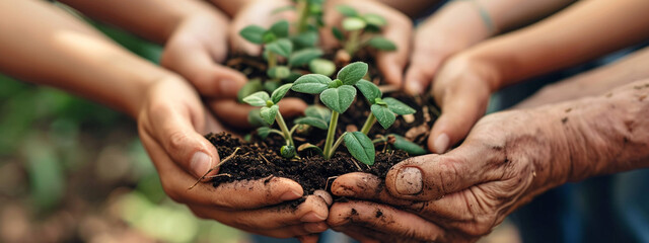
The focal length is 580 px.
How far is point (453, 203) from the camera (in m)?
0.34
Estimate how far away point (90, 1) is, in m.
0.50
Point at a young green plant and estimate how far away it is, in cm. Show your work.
Pixel: (339, 105)
Endpoints: (323, 75), (362, 162)
Size in pixels = √((362 − 323)² + (162 − 75)²) = 95 px
Actual size ≈ 5.2 cm
Depth = focal length × actual size ÷ size in pixels = 580 × 5.2 ÷ 95 = 31.7 cm
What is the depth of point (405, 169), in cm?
31.3
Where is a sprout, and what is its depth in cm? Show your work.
Pixel: (361, 30)
Endpoints: (336, 8), (395, 48)
Size in pixels = √((395 − 336)² + (48 − 8)²) = 71 px
Actual size ≈ 5.6 cm
Depth = focal length × actual size ÷ size in pixels = 580 × 5.6 ÷ 71 = 45.7 cm
